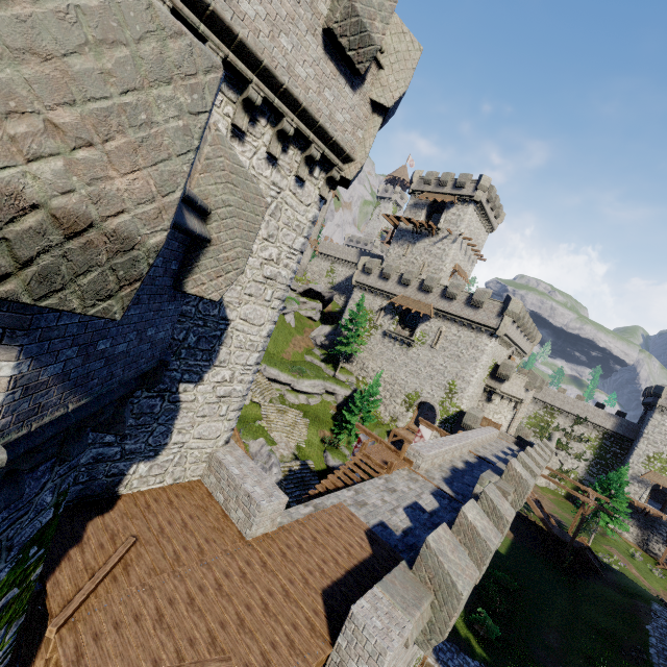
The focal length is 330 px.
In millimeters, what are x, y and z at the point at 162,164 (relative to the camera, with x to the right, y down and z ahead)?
(-1023, -1011, 1990)

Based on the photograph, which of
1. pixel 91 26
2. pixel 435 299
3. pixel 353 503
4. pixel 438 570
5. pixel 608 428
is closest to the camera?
pixel 91 26

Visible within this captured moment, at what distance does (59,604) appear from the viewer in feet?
18.4

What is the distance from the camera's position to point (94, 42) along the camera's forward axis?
1609 millimetres

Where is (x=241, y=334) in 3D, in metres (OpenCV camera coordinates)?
(-2.56, 0.01, 9.24)

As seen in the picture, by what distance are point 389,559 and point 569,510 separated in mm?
59831

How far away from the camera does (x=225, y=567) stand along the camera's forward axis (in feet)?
24.6

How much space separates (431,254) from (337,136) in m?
40.6

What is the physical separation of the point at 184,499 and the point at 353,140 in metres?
10.8

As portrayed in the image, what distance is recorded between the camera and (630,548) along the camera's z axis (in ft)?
149

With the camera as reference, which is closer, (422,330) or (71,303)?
(71,303)

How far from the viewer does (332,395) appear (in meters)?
38.5

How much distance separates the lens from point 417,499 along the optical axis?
1439 cm

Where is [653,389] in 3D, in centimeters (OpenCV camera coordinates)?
(4838, 842, 5034)

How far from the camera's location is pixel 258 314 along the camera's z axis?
31.0 feet

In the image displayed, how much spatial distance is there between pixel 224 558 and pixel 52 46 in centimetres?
909

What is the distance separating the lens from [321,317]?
5803 cm

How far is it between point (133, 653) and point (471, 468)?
67.1 ft

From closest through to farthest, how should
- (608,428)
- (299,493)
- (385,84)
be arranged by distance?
(385,84)
(299,493)
(608,428)

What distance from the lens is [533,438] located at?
200ft

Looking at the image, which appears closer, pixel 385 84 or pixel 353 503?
pixel 385 84

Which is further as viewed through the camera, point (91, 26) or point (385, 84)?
point (385, 84)

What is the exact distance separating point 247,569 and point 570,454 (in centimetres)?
6688
